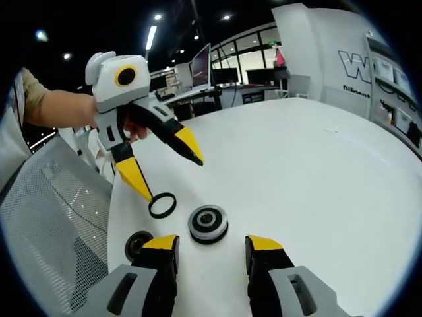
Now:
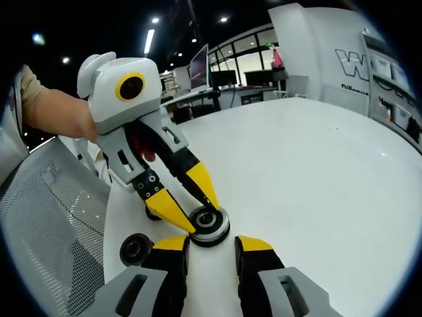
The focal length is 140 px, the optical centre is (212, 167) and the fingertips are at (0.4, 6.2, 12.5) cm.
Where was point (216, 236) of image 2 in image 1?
[216, 235]
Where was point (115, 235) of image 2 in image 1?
[119, 232]
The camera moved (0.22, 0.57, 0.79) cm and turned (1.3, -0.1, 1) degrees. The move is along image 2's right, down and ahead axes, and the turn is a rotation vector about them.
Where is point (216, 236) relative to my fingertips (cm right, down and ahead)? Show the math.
Match in image 1: (216, 235)
Lens distortion: small
Corrected for the turn = (216, 235) rotated by (-1.3, 0.1, -1) degrees = (218, 239)
Shift in y = 239 - 236 = 3 px, too small to triangulate
Depth by eye ≈ 11.5 cm
Right of the camera ≈ 0.4 cm
Down from the camera ≈ 6.2 cm
From the fingertips = (right, down, depth) - fingertips = (0.4, 6.2, 11.5) - (0.4, 6.2, 12.5) = (0.0, 0.0, -1.0) cm
Between the fingers? yes
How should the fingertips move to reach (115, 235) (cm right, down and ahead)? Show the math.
Match in image 1: (119, 232)
Lens distortion: too large to triangulate
Depth by eye ≈ 14.1 cm
Right of the camera ≈ -13.5 cm
Down from the camera ≈ 9.4 cm
From the fingertips = (right, down, depth) - fingertips = (-13.5, 9.4, 14.1) - (0.4, 6.2, 12.5) = (-13.9, 3.2, 1.6) cm
Between the fingers? no
